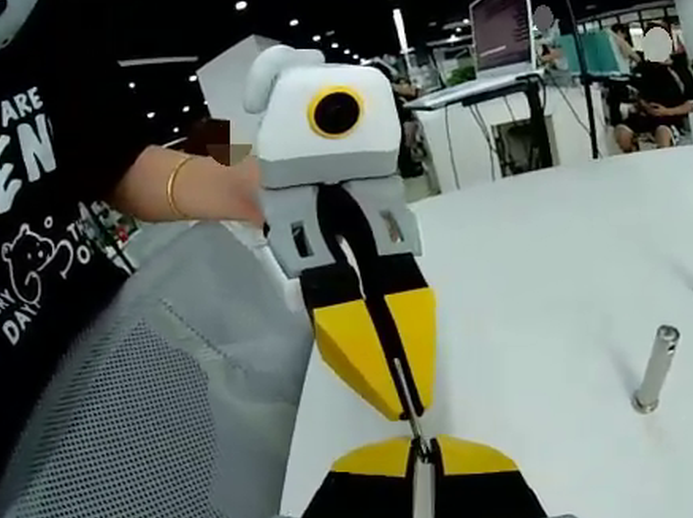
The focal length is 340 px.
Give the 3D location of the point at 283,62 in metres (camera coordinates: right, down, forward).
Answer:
(-0.037, -0.103, 0.153)

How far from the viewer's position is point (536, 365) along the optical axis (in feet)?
0.657

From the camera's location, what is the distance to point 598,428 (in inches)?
5.39

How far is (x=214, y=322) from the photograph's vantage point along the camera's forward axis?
0.305 meters

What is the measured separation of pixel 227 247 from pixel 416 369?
0.307 m

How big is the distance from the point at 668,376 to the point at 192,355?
1.223 ft

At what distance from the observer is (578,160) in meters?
1.694

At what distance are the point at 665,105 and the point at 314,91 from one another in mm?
2538

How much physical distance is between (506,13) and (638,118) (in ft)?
5.926

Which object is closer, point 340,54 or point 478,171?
point 478,171

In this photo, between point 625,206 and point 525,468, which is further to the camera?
point 625,206

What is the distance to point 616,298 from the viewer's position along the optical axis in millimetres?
212

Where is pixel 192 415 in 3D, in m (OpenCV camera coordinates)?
(-0.133, 0.124, 0.237)

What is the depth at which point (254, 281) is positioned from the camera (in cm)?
36.3

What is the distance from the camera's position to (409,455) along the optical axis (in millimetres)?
90

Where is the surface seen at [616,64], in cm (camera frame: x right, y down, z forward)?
(128.0, -105.7, 107.2)

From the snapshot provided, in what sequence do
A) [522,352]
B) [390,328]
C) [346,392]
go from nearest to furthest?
[390,328]
[522,352]
[346,392]

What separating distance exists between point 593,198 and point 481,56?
1.986 feet

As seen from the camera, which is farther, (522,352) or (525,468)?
(522,352)

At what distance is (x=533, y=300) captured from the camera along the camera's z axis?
0.258 meters

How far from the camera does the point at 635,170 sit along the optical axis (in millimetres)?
392

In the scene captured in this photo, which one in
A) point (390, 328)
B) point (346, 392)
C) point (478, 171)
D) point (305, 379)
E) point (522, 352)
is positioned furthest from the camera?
point (478, 171)

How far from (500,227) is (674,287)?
0.760ft
